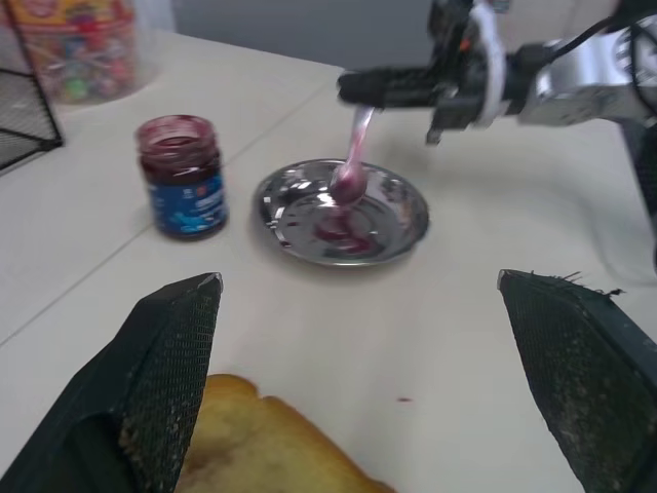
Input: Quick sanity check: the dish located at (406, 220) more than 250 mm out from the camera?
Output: yes
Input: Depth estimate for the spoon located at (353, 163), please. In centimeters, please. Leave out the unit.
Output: 35.3
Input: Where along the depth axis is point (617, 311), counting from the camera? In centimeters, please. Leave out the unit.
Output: 6.9
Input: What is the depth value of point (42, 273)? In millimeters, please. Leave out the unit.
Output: 288
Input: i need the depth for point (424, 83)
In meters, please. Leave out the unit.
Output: 0.313
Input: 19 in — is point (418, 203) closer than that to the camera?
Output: yes
